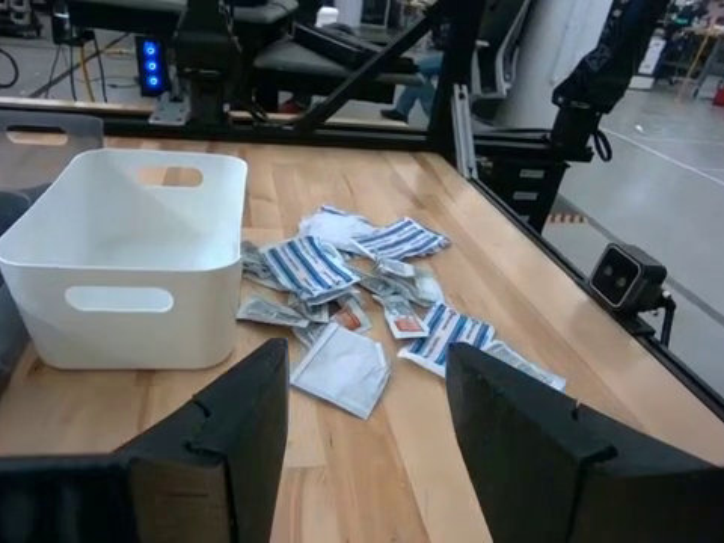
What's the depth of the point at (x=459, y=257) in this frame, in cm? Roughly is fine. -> 50 cm
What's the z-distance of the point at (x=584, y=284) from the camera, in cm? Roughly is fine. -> 48 cm
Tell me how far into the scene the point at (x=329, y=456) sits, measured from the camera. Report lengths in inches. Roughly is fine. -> 11 in
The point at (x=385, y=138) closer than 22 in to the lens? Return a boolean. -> false
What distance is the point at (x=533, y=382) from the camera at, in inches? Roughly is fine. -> 3 in
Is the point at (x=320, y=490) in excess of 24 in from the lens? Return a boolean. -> false
